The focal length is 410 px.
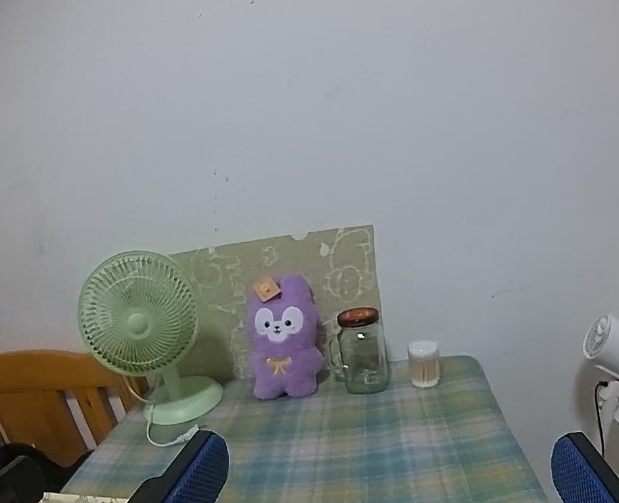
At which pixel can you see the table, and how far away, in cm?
(366,501), 40.6 cm

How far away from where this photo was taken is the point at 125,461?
0.562 metres

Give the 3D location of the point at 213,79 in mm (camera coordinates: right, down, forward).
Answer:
(-201, -343, 743)

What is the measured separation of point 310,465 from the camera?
0.497 metres

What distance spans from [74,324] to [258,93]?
669mm

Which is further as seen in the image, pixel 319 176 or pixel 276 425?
pixel 319 176

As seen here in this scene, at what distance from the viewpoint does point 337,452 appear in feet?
1.689

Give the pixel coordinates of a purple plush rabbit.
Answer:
(284,340)

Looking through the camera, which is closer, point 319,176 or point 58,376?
point 319,176

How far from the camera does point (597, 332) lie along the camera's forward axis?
591 millimetres

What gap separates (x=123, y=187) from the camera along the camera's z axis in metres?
0.800

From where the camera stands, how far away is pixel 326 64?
0.712 meters

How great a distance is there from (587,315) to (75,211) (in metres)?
1.157

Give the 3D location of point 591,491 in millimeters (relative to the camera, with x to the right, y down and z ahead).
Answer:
(62, 53, 63)

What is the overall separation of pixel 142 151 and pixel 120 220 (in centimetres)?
15.2

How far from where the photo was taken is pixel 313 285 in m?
0.781

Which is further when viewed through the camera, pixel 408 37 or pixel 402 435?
pixel 408 37

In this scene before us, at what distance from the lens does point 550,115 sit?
664 mm

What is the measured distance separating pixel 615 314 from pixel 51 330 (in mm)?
1353
